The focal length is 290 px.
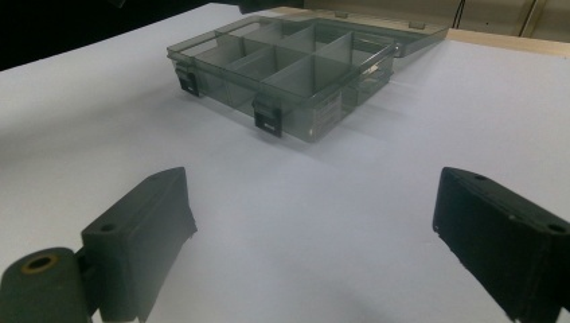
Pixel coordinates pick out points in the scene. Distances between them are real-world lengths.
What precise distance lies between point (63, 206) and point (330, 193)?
0.609ft

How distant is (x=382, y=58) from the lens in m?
0.246

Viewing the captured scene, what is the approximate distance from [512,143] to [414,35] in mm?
208

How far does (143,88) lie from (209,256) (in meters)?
0.250

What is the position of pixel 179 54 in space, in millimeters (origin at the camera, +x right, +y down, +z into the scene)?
(-101, -102, 279)

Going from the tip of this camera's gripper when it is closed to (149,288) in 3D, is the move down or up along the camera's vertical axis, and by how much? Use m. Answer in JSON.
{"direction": "down", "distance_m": 0.024}

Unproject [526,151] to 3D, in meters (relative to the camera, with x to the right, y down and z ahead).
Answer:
(0.164, -0.007, 0.197)

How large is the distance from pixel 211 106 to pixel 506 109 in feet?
0.836

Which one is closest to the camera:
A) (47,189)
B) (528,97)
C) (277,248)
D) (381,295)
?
(381,295)

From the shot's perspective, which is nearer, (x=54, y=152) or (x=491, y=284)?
(x=491, y=284)

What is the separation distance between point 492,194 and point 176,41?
0.473 metres

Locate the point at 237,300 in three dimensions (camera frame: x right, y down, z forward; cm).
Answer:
(-2.3, 6.8, 14.2)

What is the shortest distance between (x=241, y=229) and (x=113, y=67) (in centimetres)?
34.2

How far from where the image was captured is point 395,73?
299mm

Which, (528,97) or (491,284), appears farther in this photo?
(528,97)

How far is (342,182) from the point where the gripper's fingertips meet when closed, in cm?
8.6

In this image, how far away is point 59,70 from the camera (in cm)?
40.6

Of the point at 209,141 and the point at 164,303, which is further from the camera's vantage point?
the point at 209,141

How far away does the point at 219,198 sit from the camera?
194mm

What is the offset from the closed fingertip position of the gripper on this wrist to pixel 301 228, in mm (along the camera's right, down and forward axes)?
(1, 32, 58)

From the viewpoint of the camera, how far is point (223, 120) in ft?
0.867

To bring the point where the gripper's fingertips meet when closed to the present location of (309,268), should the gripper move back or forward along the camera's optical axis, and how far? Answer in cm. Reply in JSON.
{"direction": "forward", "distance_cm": 3.8}

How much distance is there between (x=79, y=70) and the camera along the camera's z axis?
398 millimetres

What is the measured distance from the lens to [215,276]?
0.502 ft

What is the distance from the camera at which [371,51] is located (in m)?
0.285

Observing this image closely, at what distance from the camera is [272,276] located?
0.150m

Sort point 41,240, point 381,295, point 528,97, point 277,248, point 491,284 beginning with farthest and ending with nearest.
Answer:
point 528,97
point 41,240
point 277,248
point 381,295
point 491,284
